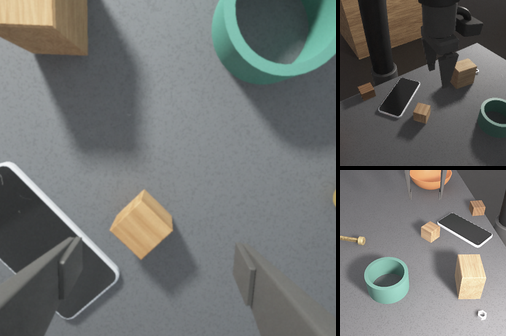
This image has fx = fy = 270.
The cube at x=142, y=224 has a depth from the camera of 22.0 centimetres.
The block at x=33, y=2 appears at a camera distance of 15.7 centimetres.
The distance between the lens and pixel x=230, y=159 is 24.8 centimetres.
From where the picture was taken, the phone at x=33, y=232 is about 24.9 centimetres away.
